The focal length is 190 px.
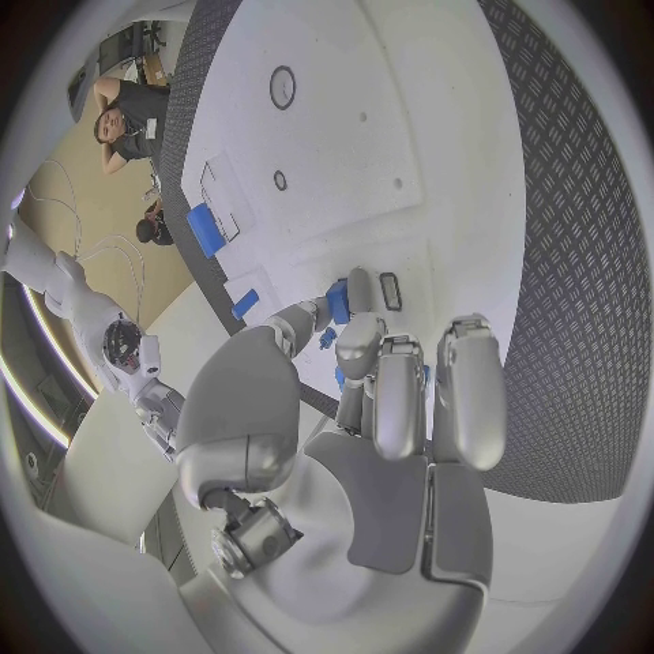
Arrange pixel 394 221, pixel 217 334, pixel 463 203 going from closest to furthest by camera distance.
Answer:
1. pixel 463 203
2. pixel 394 221
3. pixel 217 334

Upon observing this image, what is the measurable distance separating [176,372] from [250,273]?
132.8cm

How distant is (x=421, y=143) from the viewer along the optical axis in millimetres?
59

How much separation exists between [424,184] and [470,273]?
4.4 cm

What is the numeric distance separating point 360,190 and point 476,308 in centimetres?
8.5

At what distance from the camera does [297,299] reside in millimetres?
195

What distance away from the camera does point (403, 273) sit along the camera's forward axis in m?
0.10

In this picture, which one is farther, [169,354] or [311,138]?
[169,354]

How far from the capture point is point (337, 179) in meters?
0.09

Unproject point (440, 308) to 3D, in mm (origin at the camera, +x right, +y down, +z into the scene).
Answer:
(69, -11, 103)

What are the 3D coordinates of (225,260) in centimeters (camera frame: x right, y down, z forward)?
(-17.1, -9.1, 26.4)

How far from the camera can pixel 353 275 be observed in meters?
0.12

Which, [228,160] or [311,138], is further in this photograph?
[228,160]

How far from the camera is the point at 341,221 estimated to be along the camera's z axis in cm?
10.6

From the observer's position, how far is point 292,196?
11.5 cm

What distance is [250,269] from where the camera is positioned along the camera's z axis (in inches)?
8.92

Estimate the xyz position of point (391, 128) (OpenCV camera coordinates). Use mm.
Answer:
(27, -72, 61)

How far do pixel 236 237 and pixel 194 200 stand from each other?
11.9cm

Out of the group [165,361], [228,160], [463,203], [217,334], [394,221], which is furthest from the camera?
[217,334]

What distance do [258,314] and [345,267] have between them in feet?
0.62

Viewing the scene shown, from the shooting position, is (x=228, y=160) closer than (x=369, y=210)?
No

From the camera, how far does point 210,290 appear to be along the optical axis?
18.09 inches

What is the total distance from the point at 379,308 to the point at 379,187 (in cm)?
6.7
